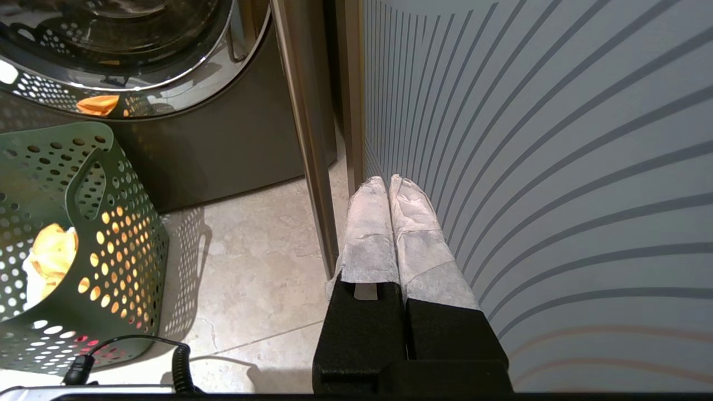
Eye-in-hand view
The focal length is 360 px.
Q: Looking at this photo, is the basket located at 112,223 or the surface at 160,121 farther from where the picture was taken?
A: the surface at 160,121
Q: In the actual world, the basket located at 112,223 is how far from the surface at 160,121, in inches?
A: That's roughly 8.6 inches.
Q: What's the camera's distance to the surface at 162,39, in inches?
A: It's about 24.8 inches away.
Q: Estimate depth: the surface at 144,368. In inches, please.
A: 26.7 inches from the camera.
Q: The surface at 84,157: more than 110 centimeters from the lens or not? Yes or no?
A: No.
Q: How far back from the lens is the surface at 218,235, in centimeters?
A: It's about 86.0 centimeters away.
